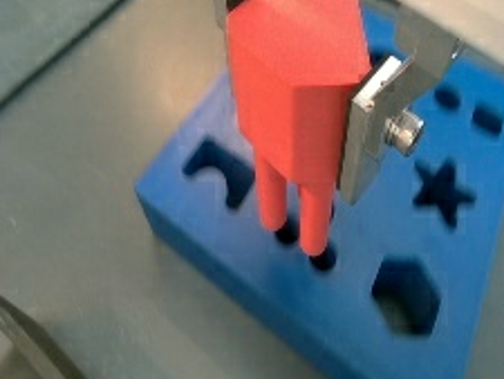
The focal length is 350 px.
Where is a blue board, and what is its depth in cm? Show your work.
Pixel: (390, 312)
Edge pixels: (273, 329), (484, 71)
Span in pixels = √((484 - 273)² + (329 - 71)²) = 333 px
Physical span ≈ 24.0 cm
Depth = focal length · physical span / span in pixels = 350 · 24.0 / 333 = 25.2 cm
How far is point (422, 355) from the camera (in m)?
0.20
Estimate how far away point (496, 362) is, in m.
0.25
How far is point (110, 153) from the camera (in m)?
0.32
